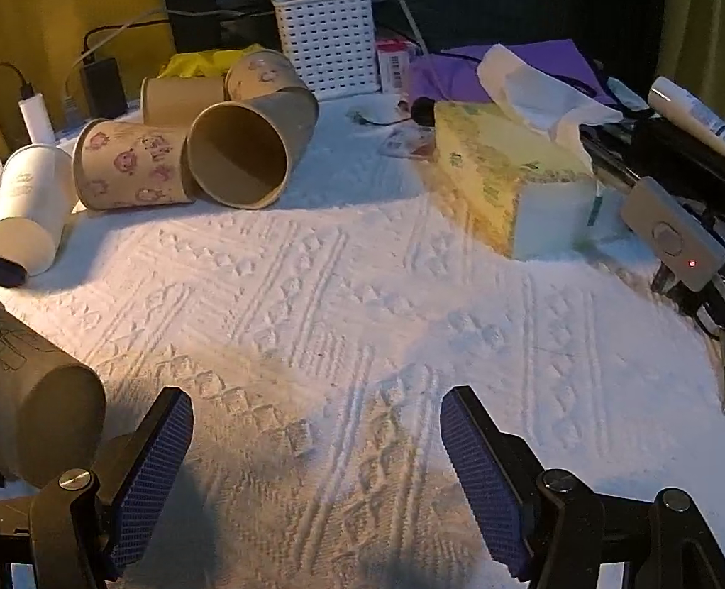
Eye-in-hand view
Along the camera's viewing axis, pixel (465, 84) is 35.6cm out.
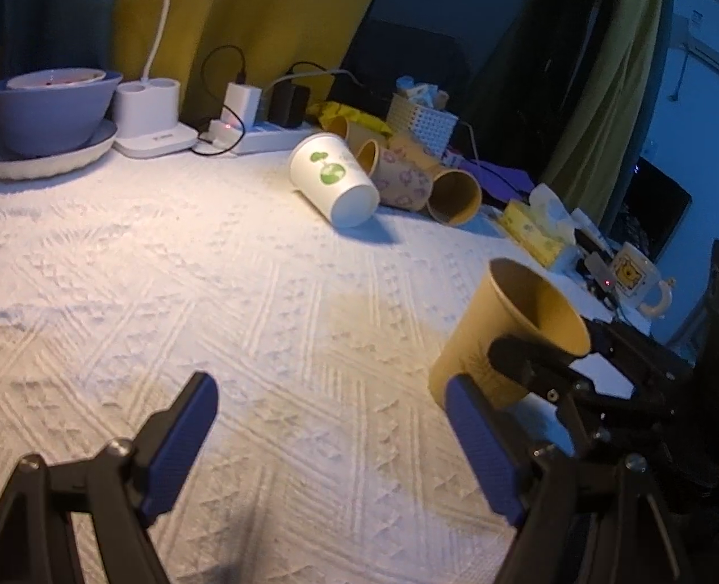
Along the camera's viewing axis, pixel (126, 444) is 6.6cm out.
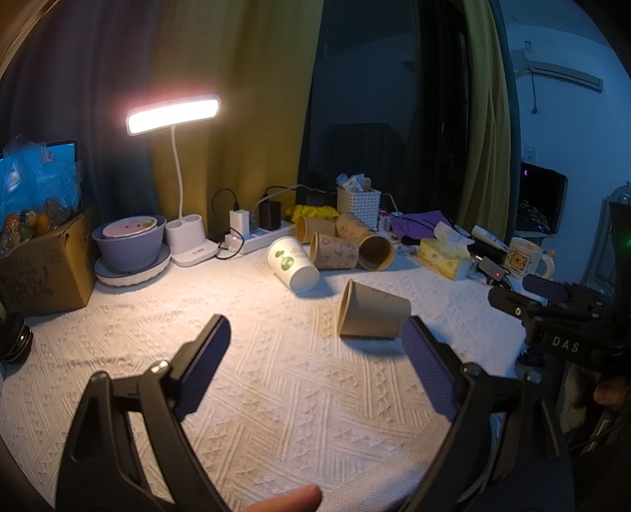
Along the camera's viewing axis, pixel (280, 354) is 26.2cm out.
